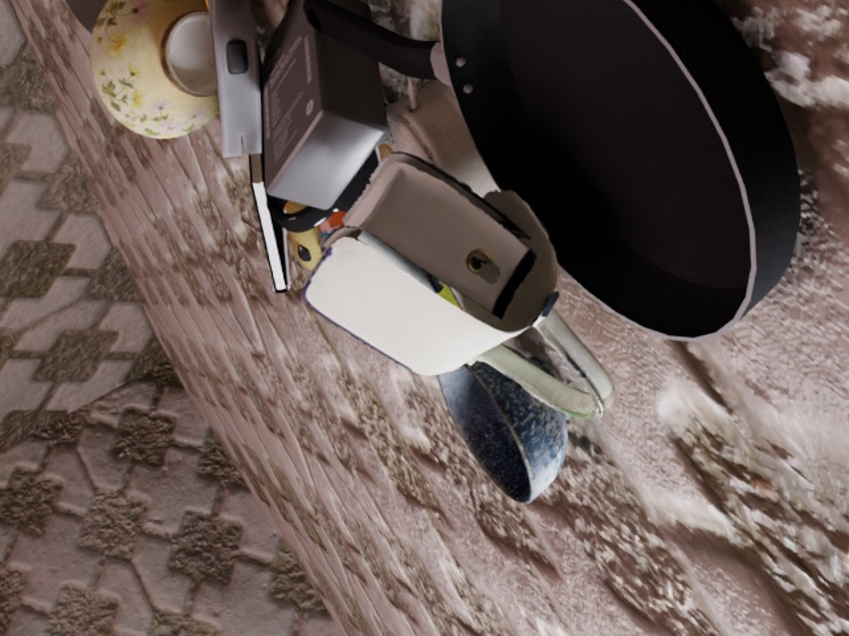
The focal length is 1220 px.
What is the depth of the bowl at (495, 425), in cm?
82.7
